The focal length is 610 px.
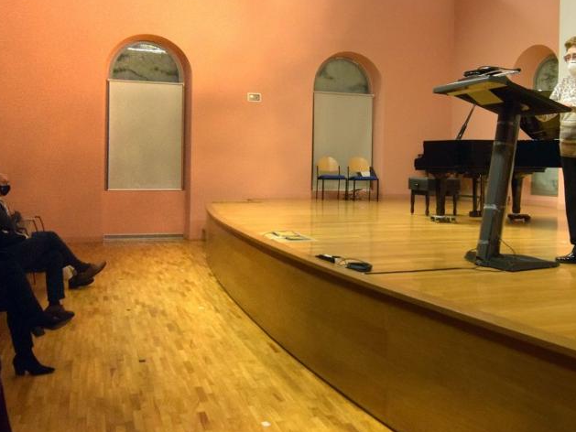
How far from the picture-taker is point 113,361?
3501 millimetres

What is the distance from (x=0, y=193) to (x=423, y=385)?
531 centimetres

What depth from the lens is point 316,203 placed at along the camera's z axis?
8.30 metres

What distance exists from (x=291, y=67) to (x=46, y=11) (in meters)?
3.48

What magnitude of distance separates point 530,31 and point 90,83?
20.1 ft

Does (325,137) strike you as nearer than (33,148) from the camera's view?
No

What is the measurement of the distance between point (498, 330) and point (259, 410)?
4.07ft

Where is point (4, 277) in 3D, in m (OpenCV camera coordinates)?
(-1.51, 0.32, 3.26)

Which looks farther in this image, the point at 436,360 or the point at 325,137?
the point at 325,137

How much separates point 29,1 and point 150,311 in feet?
17.0

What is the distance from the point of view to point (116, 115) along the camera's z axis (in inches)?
330

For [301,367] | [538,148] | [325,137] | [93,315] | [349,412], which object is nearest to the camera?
[349,412]

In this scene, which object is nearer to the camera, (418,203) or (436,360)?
(436,360)

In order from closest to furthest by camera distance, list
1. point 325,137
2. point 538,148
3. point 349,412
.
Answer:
point 349,412 < point 538,148 < point 325,137

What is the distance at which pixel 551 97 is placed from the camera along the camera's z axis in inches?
126

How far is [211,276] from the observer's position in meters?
6.16

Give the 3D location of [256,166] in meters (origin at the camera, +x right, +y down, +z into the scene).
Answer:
(-0.47, -0.74, 9.01)

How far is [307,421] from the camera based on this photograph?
2.74 meters

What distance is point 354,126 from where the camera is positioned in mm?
9674

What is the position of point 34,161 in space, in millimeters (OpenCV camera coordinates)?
(-3326, -719, 7924)

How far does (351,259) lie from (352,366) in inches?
27.2

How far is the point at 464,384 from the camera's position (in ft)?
7.34

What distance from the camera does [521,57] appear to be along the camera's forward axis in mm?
8765
